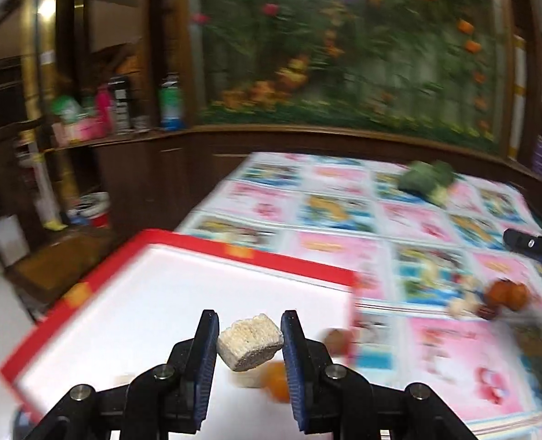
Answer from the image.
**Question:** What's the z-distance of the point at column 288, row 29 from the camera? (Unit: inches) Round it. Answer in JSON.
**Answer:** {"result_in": 46}

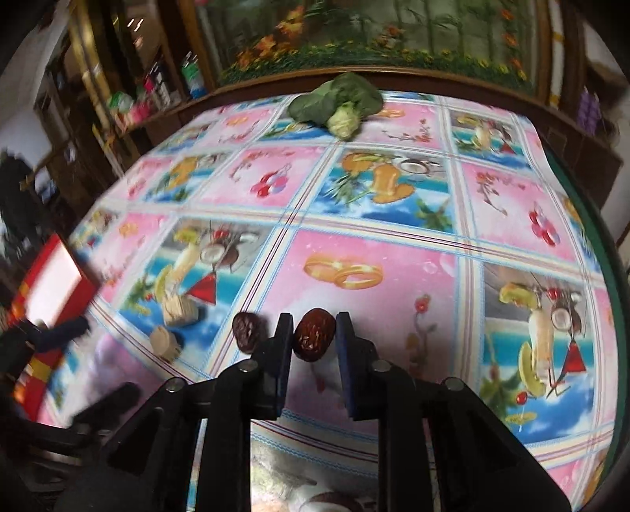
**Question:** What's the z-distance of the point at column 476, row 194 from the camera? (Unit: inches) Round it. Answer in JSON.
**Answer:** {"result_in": 7}

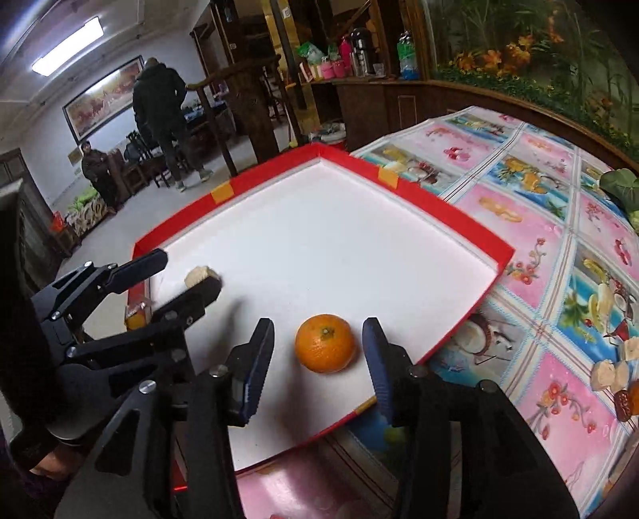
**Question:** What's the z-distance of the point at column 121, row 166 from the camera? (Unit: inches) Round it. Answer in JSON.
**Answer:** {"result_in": 109}

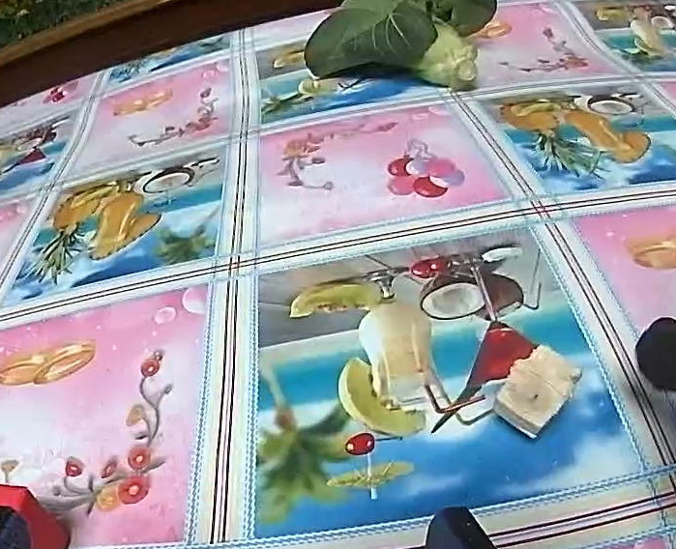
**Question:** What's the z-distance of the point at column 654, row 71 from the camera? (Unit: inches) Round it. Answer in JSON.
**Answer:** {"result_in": 15}

